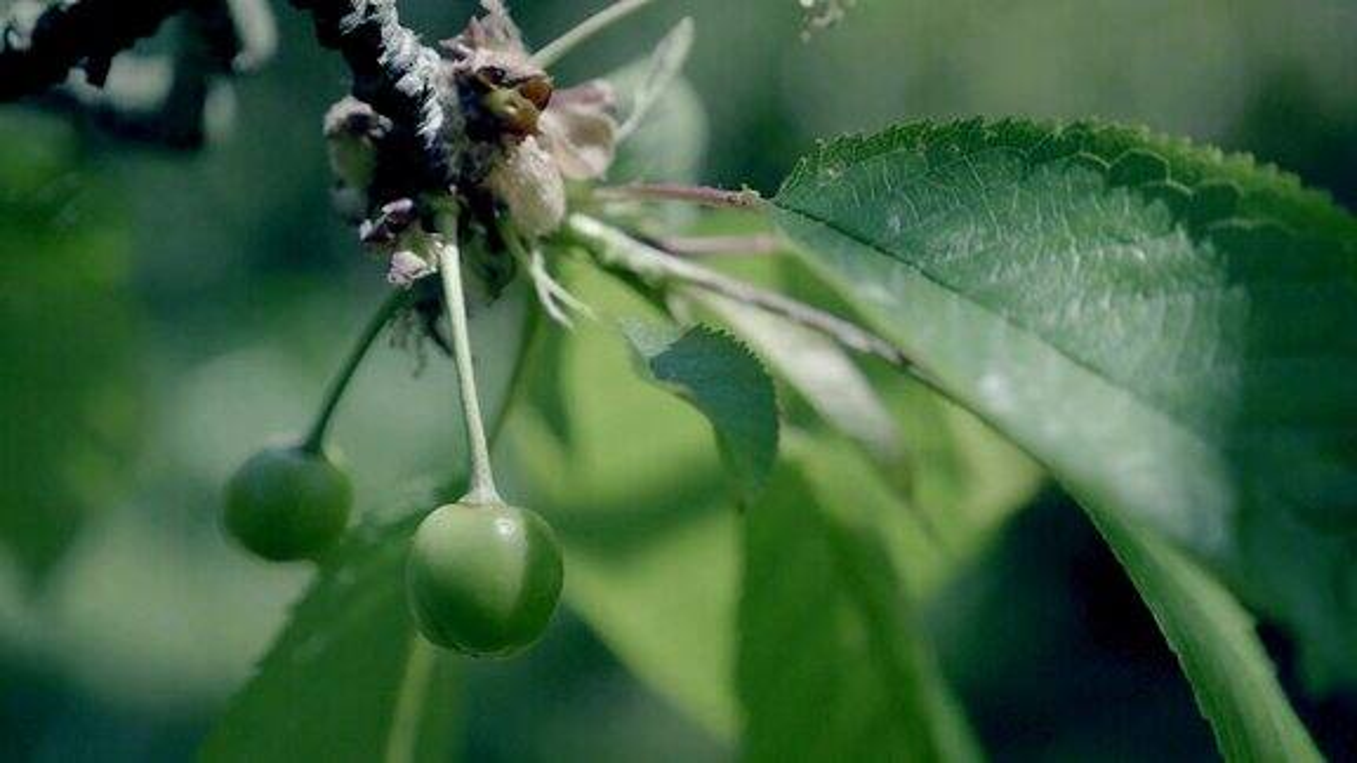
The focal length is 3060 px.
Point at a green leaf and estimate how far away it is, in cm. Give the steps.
Pixel: (1122, 330)
Endpoints: (839, 142), (1353, 500)
Apparent size = √((1353 - 839)² + (500 - 142)²) = 626 px
Real size ≈ 4.0 cm
Depth = focal length × real size / apparent size = 3060 × 4.0 / 626 = 19.6 cm
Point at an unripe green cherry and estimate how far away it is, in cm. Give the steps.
Pixel: (484, 578)
Endpoints: (432, 641), (535, 514)
Apparent size = √((535 - 432)² + (641 - 514)²) = 164 px
Real size ≈ 1.2 cm
Depth = focal length × real size / apparent size = 3060 × 1.2 / 164 = 22.4 cm
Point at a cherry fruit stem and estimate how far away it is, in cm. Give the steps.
Pixel: (465, 370)
Endpoints: (444, 224), (484, 502)
Apparent size = √((484 - 444)² + (502 - 224)²) = 281 px
Real size ≈ 2.1 cm
Depth = focal length × real size / apparent size = 3060 × 2.1 / 281 = 22.9 cm
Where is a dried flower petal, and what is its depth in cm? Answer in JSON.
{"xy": [531, 187], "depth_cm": 25.6}
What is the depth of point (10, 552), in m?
0.315
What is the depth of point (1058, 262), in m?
0.206
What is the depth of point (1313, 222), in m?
0.195
